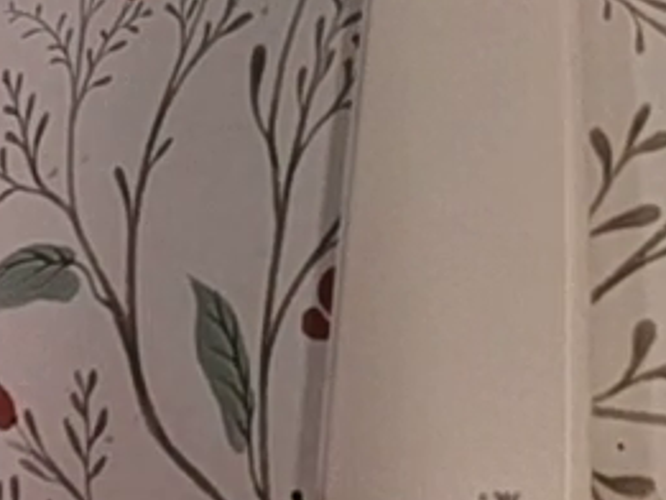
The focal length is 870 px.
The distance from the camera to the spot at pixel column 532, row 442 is 8.5 cm.
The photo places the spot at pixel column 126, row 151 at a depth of 15.4 cm.
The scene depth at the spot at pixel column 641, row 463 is 10.7 cm.
